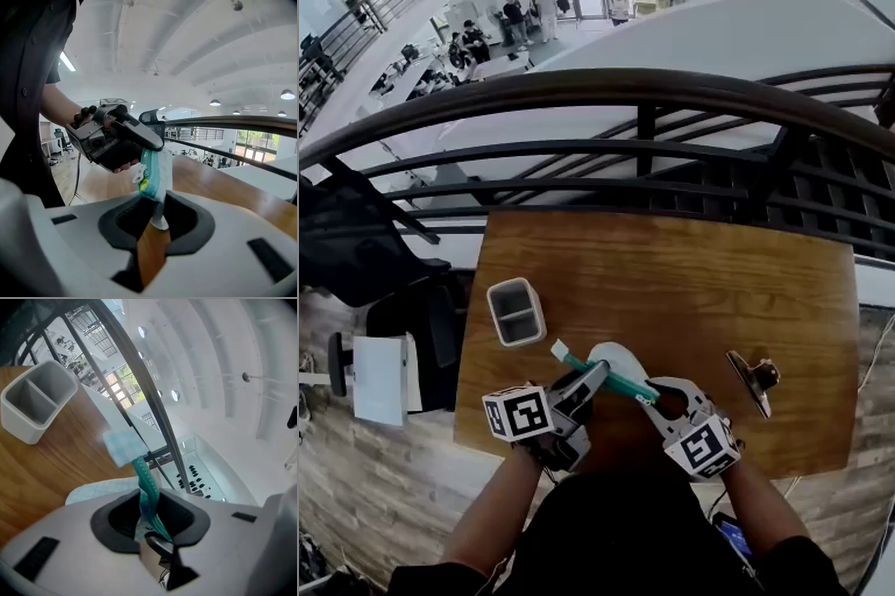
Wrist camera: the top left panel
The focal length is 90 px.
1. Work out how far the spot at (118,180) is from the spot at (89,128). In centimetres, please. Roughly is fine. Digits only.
25
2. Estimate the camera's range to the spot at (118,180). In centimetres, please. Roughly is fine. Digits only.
33
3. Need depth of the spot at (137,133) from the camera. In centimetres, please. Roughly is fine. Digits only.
15
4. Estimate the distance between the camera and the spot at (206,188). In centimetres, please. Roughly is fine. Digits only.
25
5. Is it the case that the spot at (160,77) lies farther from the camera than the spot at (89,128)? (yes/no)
yes
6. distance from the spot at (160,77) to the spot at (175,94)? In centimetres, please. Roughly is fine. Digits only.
123
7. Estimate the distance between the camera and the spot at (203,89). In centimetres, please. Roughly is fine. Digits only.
411
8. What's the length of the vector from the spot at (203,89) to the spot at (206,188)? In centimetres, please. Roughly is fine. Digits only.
623
